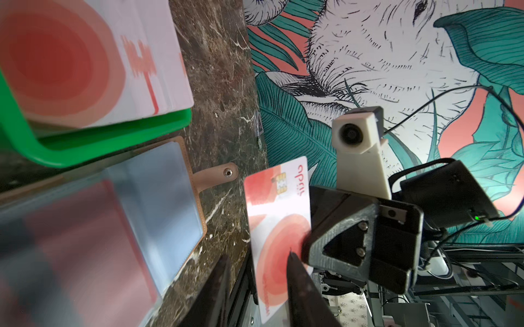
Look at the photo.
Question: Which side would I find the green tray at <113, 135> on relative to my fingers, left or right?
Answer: left

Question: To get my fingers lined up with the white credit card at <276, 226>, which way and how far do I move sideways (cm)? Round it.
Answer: 1 right

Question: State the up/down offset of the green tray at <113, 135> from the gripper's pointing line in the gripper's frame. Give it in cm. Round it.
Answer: 6 up

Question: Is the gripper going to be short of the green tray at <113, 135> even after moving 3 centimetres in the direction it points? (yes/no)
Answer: No

